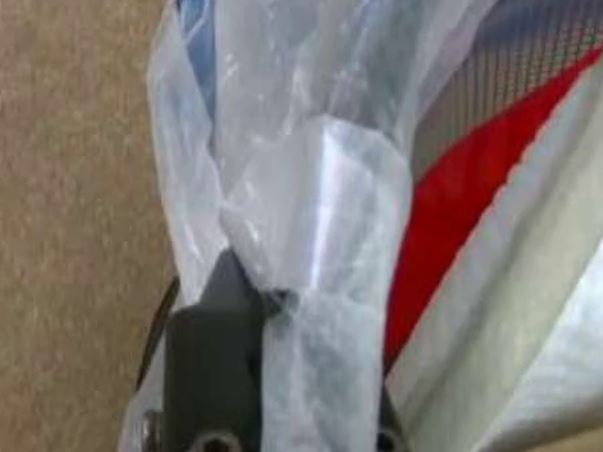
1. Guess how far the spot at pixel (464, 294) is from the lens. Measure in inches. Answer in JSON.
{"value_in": 6.0}
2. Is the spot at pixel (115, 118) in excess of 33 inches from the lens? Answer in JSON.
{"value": false}
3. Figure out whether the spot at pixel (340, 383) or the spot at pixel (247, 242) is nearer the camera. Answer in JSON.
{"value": "spot at pixel (340, 383)"}
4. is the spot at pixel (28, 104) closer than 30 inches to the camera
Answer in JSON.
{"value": true}
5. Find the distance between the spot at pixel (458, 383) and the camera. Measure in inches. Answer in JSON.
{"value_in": 5.8}
